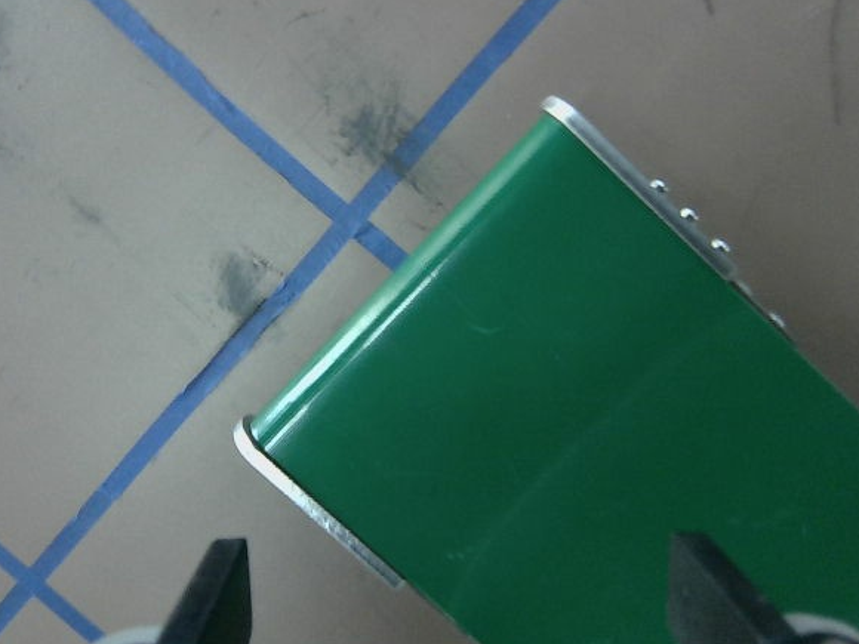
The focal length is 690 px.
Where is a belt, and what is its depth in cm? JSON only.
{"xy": [588, 393], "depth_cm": 22.7}
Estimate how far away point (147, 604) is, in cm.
33.0
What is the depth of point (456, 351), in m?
0.228
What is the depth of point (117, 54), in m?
0.293
